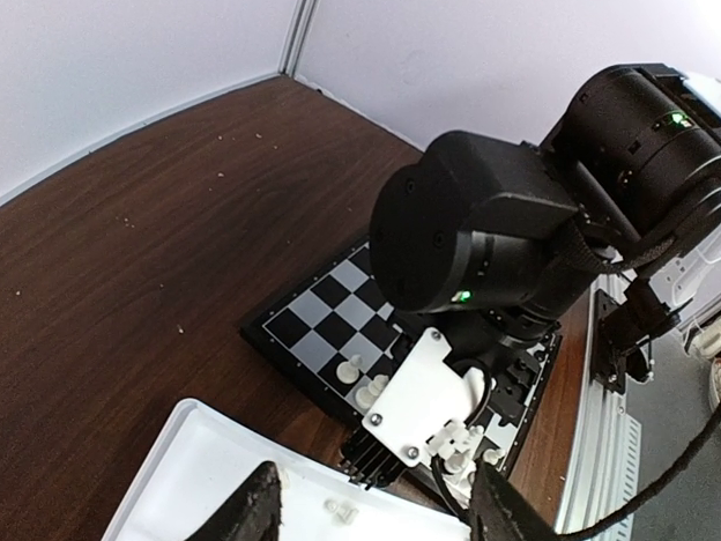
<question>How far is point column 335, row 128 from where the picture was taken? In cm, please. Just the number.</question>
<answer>62.1</answer>
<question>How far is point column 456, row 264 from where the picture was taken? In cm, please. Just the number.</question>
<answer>12.6</answer>
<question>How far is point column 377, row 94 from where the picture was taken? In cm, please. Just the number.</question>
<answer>70.5</answer>
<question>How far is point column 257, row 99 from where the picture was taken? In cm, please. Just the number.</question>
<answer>61.0</answer>
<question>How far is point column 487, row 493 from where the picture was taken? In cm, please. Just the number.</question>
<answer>7.6</answer>
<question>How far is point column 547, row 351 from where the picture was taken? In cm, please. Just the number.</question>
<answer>43.2</answer>
